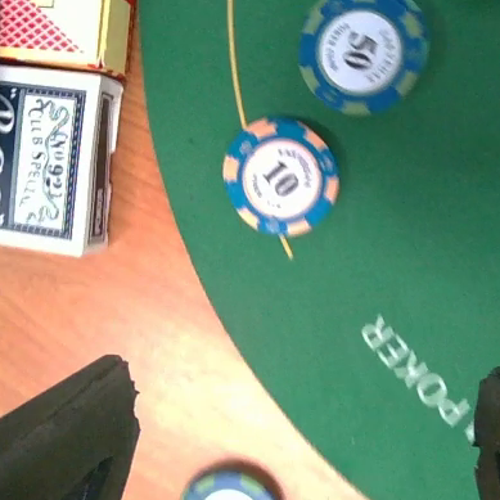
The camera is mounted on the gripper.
Report fingertip-to-blue chip at (364, 39) range. [centimeters] A rough figure will do. Spell it out.
Eleven centimetres
